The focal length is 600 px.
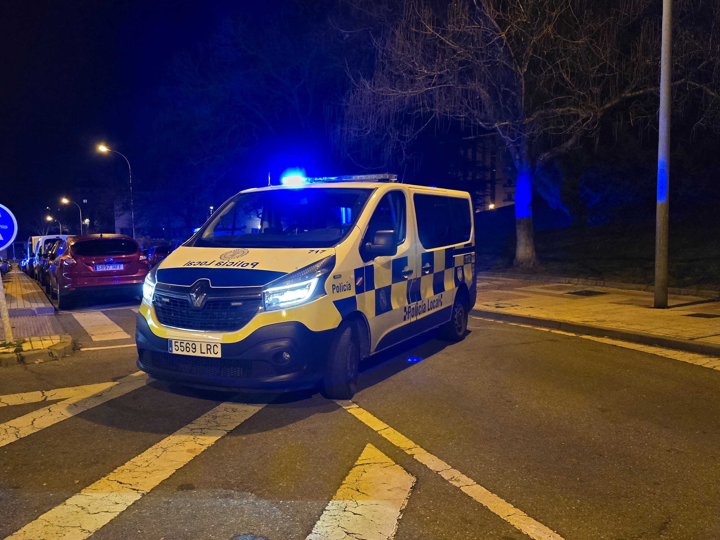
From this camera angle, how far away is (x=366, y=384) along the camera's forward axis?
6.23m

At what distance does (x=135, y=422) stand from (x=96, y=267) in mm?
8456

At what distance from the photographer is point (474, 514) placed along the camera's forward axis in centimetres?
343

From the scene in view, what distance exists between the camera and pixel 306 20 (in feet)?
86.7

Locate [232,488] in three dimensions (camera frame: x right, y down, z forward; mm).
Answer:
(-795, 1365, 3790)

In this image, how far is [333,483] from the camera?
151 inches

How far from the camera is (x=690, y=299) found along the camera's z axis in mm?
11783

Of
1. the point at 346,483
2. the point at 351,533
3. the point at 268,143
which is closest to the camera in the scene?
the point at 351,533

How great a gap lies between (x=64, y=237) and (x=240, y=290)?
43.5 ft

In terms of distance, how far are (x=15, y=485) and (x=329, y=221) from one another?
139 inches

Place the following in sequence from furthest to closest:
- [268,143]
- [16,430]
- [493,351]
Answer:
[268,143] > [493,351] > [16,430]

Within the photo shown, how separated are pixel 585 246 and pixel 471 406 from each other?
16974 millimetres

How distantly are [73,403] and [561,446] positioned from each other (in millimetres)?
4329

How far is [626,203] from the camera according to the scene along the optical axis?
2625 centimetres

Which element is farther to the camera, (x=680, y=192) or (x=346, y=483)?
(x=680, y=192)

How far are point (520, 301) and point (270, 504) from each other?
9.64m

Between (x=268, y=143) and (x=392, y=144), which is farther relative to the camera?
(x=268, y=143)

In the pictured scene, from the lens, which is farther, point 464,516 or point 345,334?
point 345,334

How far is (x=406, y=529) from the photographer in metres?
3.26

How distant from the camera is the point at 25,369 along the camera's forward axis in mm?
7062

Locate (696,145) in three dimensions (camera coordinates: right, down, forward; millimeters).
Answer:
(12492, -4617, 22381)

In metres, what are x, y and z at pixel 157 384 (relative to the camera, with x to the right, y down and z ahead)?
(-2.08, 1.18, 6.21)

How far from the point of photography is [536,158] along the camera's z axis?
64.0ft
